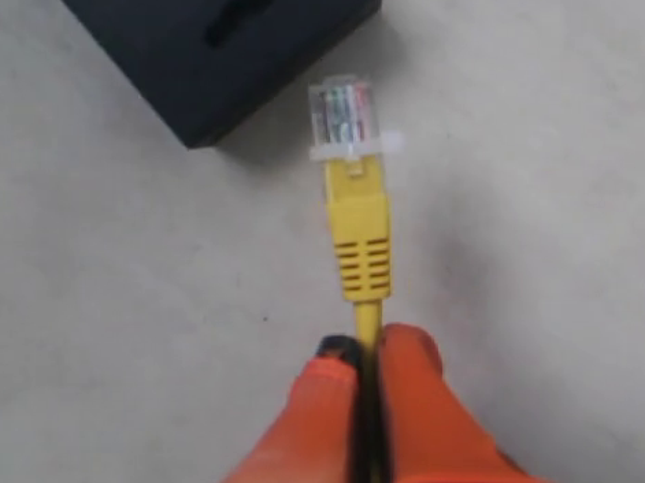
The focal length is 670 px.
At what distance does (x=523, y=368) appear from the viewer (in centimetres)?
16.9

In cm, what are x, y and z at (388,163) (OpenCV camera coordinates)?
(1.6, -1.9, 16.3)

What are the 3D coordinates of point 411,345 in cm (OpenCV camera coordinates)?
(1.4, 1.7, 10.9)

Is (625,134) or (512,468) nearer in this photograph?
(512,468)

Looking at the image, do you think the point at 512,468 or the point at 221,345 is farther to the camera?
the point at 221,345

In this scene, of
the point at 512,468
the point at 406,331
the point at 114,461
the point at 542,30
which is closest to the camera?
the point at 512,468

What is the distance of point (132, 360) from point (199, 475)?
0.034 m

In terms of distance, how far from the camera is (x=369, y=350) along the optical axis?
0.109 metres

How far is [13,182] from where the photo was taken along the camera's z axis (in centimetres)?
16.8

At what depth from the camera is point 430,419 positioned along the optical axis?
85 mm

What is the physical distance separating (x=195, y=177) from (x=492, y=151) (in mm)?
73

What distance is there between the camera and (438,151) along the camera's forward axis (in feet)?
0.532

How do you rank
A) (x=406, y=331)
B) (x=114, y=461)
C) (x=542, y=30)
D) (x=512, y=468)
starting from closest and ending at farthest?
(x=512, y=468) → (x=406, y=331) → (x=542, y=30) → (x=114, y=461)

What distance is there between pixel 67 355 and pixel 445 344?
0.094m

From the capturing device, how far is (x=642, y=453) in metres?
0.171

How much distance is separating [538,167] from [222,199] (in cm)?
7.8

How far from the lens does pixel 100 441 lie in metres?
0.177

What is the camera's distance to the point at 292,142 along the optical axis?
0.537 feet

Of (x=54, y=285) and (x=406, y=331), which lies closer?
(x=406, y=331)

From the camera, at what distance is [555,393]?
0.169m

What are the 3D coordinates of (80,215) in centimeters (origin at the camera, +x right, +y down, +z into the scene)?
(-5.9, -0.6, 16.8)

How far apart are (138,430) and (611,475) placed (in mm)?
120
